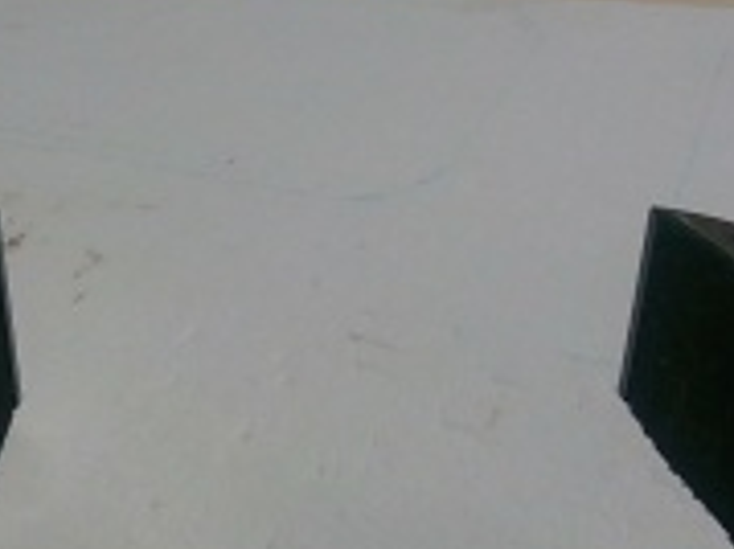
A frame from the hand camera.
(1) Is point column 67, row 161 more distant from the camera than 27 in?
Options: Yes | No
Solution: No
(2) what depth is point column 362, row 18 at
Options: 17.1 in | 11.6 in | 25.2 in
Solution: 17.1 in
(3) What's the depth of point column 211, row 116 in this frame?
Options: 83.1 in | 45.9 in | 25.4 in | 14.0 in
Solution: 14.0 in
(4) In this picture, how far from the camera is point column 161, row 276?
Options: 10.4 in | 17.1 in
Solution: 10.4 in
(5) Please identify which of point column 59, row 63 and point column 71, row 338 is nearest the camera.
Options: point column 59, row 63 | point column 71, row 338
Solution: point column 71, row 338
